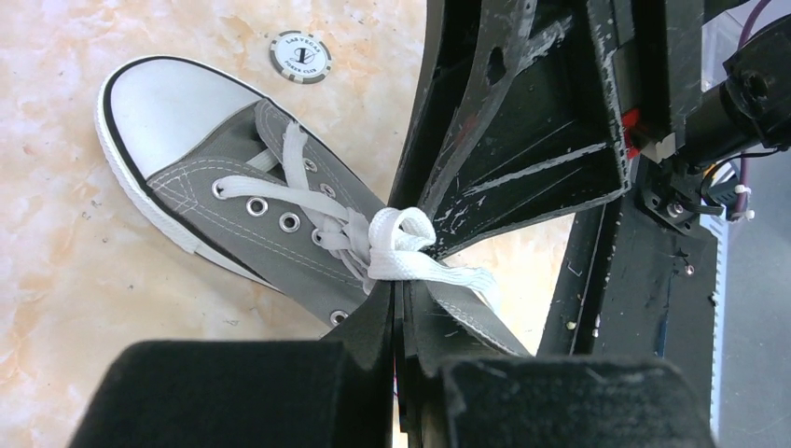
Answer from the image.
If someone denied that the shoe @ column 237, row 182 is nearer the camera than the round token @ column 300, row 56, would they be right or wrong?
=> Wrong.
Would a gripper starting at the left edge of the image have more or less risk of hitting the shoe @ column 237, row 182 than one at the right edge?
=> More.
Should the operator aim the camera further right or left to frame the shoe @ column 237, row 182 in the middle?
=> Left.
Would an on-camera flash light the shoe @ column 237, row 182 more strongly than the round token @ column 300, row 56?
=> Yes.
